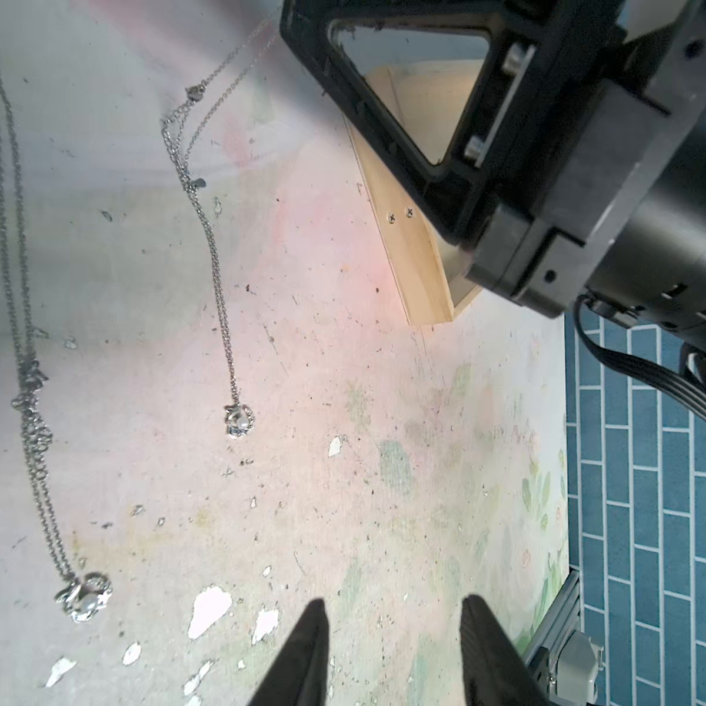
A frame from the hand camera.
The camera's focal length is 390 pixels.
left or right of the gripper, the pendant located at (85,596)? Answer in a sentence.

To bring the tool in line with the pendant located at (85,596), nudge it left.

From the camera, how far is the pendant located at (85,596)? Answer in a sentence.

The pendant located at (85,596) sits 6 in from the camera.

